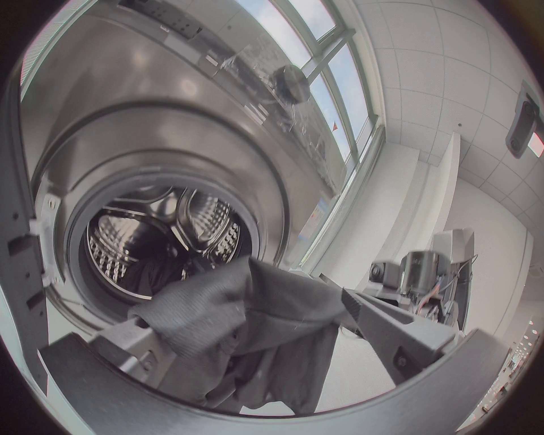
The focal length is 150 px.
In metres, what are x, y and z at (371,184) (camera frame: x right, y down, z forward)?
(1.652, -0.530, 2.109)

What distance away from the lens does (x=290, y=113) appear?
0.598 ft

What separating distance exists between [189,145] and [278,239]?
9.59 inches

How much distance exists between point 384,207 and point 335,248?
101.3 cm

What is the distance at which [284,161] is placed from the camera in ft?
0.736

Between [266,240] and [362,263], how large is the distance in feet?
7.222

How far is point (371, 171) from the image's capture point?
213.3 cm

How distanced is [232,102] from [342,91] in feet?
6.117

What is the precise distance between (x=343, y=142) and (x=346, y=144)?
106mm

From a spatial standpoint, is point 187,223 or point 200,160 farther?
point 187,223

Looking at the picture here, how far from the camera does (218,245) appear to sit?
21.77 inches

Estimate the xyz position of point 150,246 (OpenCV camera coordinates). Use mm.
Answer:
(-411, 100, 405)

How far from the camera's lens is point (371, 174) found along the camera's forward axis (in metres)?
2.146

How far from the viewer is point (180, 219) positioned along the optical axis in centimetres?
42.6

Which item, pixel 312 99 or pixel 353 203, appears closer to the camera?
pixel 312 99

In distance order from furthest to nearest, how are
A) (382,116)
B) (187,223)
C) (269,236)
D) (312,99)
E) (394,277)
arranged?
(382,116)
(187,223)
(269,236)
(312,99)
(394,277)

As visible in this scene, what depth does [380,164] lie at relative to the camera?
2.109 meters

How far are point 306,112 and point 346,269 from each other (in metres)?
2.312

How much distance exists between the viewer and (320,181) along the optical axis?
1.016 ft

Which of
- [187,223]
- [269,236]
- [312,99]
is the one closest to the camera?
[312,99]

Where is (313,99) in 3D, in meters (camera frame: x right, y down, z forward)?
(0.071, -0.200, 0.204)

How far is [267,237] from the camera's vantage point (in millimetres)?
294

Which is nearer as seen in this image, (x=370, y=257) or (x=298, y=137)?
(x=298, y=137)
